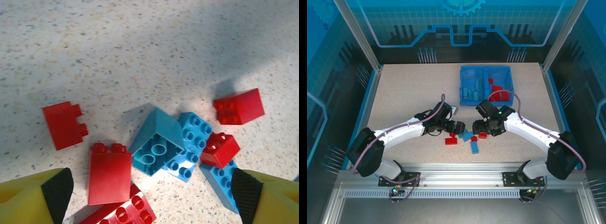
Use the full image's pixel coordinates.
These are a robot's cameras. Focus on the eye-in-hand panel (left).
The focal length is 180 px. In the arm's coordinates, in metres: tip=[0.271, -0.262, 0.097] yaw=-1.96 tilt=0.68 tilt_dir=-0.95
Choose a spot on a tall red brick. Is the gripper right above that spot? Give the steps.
Tall red brick: pixel (110, 173)
Where the gripper would land: (125, 161)
Offset right in the picture ≈ -0.011 m
Offset up in the picture ≈ -0.009 m
Picture right, in the arm's axes = (cos(yaw), sin(yaw)) = (cos(-1.96), sin(-1.96)) = (-0.379, -0.925)
Picture up, in the arm's axes = (-sin(yaw), cos(yaw)) = (0.925, -0.379)
Move = offset right * picture right + offset up * picture up = -0.011 * (-0.379, -0.925) + (-0.009) * (0.925, -0.379) = (-0.004, 0.014) m
Goal = tip + move = (0.271, -0.262) + (-0.004, 0.014) = (0.267, -0.248) m
Distance to move = sqrt((-0.004)^2 + 0.014^2) = 0.015 m
Lined up (within 0.02 m)? 0.015 < 0.02, so yes
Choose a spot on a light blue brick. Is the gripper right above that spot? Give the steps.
Light blue brick: pixel (157, 142)
Where the gripper would land: (125, 161)
Offset right in the picture ≈ 0.028 m
Offset up in the picture ≈ 0.014 m
Picture right, in the arm's axes = (cos(yaw), sin(yaw)) = (cos(-1.96), sin(-1.96)) = (-0.379, -0.925)
Picture up, in the arm's axes = (-sin(yaw), cos(yaw)) = (0.925, -0.379)
Move = offset right * picture right + offset up * picture up = 0.028 * (-0.379, -0.925) + 0.014 * (0.925, -0.379) = (0.002, -0.031) m
Goal = tip + move = (0.271, -0.262) + (0.002, -0.031) = (0.273, -0.293) m
Distance to move = sqrt(0.002^2 + (-0.031)^2) = 0.031 m
Lined up (within 0.02 m)? 0.031 >= 0.02, so no
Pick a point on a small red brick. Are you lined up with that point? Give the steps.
Small red brick: pixel (220, 149)
Where the gripper would land: (125, 161)
Offset right in the picture ≈ 0.096 m
Offset up in the picture ≈ 0.005 m
Picture right, in the arm's axes = (cos(yaw), sin(yaw)) = (cos(-1.96), sin(-1.96)) = (-0.379, -0.925)
Picture up, in the arm's axes = (-sin(yaw), cos(yaw)) = (0.925, -0.379)
Move = offset right * picture right + offset up * picture up = 0.096 * (-0.379, -0.925) + 0.005 * (0.925, -0.379) = (-0.032, -0.091) m
Goal = tip + move = (0.271, -0.262) + (-0.032, -0.091) = (0.239, -0.353) m
Distance to move = sqrt((-0.032)^2 + (-0.091)^2) = 0.096 m
Lined up (within 0.02 m)? 0.096 >= 0.02, so no
